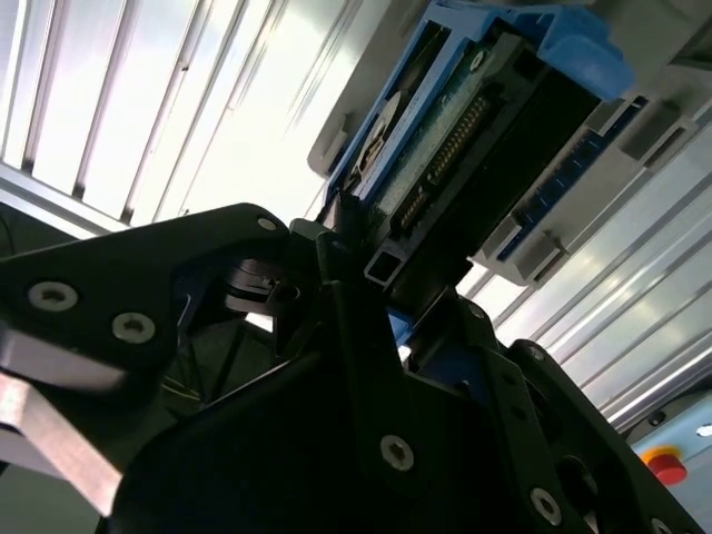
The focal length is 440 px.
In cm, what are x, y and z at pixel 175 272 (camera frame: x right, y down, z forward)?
(-3.5, 0.2, 8.6)

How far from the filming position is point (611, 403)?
1.445ft

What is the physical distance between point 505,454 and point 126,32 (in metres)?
0.332

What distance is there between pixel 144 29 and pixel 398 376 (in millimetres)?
305

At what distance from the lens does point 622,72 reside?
3.52 inches

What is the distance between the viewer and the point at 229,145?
32.4 centimetres

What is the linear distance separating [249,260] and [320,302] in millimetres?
21

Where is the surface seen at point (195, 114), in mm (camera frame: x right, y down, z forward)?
(-114, -107, 314)

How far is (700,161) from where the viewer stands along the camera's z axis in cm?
31.1

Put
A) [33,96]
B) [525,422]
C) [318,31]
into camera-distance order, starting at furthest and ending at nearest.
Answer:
1. [33,96]
2. [318,31]
3. [525,422]

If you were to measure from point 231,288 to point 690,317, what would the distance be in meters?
0.426

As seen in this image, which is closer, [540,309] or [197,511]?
[197,511]

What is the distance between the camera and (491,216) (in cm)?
11.2

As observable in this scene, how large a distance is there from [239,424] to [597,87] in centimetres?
9.6

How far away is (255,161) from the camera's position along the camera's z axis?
33.0 cm

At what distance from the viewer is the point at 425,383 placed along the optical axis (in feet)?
0.303

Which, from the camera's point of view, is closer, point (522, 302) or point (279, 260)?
point (279, 260)

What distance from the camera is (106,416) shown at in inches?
2.58

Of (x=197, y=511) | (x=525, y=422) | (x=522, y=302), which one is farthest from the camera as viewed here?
(x=522, y=302)

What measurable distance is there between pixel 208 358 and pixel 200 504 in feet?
4.714

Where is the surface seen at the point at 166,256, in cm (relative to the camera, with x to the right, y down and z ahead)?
(-3.7, -0.1, 8.7)

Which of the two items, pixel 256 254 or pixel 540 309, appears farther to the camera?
pixel 540 309

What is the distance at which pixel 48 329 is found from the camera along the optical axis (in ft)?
0.208
